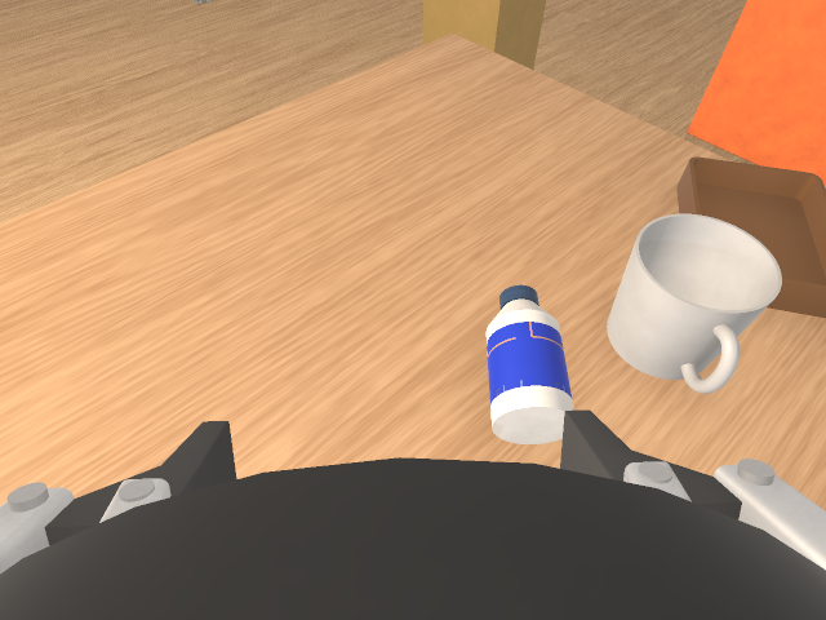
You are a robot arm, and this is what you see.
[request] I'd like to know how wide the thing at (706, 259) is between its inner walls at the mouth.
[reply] 0.09m
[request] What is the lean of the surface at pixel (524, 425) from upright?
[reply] 0 deg
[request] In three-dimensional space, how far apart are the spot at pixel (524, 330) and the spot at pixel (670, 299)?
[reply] 0.09m
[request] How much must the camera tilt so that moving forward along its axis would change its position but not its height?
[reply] 51 deg
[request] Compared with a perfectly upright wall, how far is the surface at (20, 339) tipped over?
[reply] 90 deg
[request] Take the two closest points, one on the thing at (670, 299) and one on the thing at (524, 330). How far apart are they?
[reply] 0.05m
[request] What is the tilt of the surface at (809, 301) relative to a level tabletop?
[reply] 90 deg
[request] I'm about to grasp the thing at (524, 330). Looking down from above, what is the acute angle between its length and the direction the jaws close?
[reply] 86 deg
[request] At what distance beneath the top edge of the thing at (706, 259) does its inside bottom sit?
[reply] 0.09m
